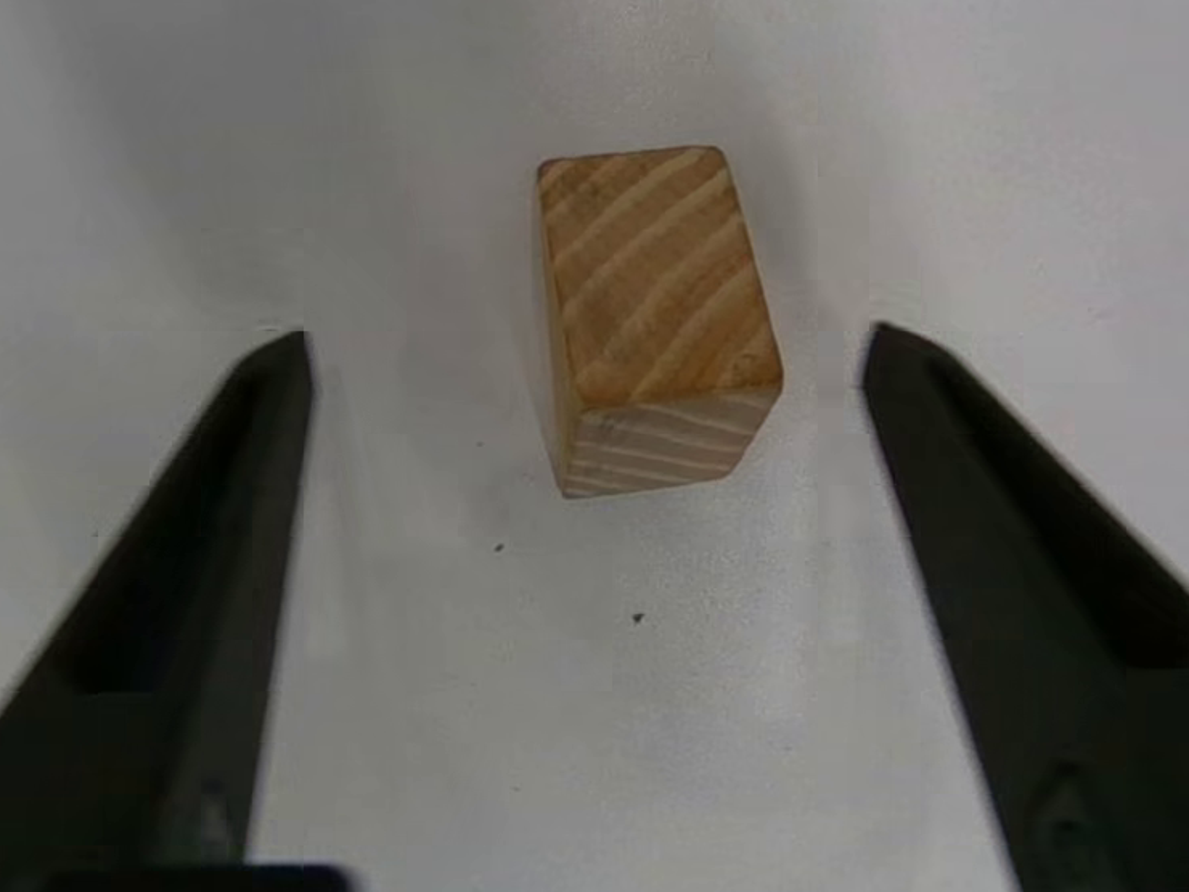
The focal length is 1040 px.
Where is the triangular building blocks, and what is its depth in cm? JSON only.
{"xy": [656, 325], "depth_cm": 12.7}
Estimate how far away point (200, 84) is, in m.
0.13
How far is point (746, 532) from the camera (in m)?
0.16
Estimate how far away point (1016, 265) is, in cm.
15.1
